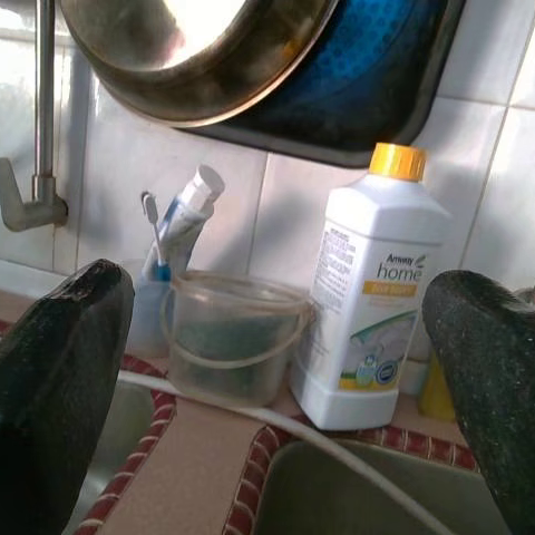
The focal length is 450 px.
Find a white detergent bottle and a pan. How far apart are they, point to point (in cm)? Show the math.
White detergent bottle: pixel (373, 300), depth ≈ 33.4 cm
Pan: pixel (207, 56), depth ≈ 33.2 cm
Offset across the image ≈ 21.9 cm
Depth offset = 33.4 − 33.2 = 0.2 cm
Total distance = √(offset across the image² + depth offset²) = √(21.9² + 0.2²) = 21.9 cm
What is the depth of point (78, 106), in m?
0.458
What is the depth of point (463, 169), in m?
0.390
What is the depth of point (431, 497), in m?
0.364
